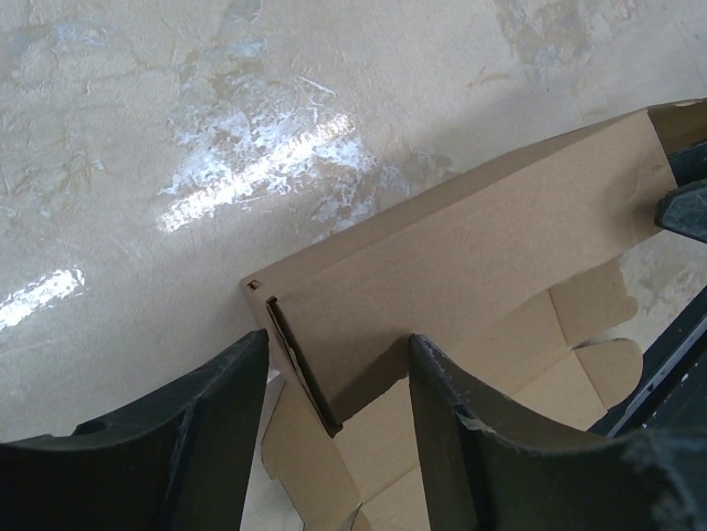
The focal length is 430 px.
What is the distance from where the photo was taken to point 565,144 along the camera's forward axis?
0.590 feet

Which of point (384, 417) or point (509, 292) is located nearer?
point (509, 292)

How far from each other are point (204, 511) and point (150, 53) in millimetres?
199

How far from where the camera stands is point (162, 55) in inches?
7.92

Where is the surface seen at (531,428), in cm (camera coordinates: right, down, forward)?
(2.8, 2.6, 6.9)

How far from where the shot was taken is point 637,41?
32.0 cm

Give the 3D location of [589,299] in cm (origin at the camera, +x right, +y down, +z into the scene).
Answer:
(16.0, 2.1, 29.9)

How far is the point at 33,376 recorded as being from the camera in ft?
0.601

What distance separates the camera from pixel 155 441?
65mm

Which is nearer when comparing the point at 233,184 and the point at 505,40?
the point at 233,184

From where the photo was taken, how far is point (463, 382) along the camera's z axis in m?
0.098

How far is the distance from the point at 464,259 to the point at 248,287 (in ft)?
0.349

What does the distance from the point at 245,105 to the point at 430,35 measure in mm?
120

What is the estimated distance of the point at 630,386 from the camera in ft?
1.031

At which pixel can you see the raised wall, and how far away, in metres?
(464, 238), 0.155 metres

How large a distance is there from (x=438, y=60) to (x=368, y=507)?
0.261 metres

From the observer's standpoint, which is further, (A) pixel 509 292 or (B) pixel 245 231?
(B) pixel 245 231

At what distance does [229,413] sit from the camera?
101 millimetres
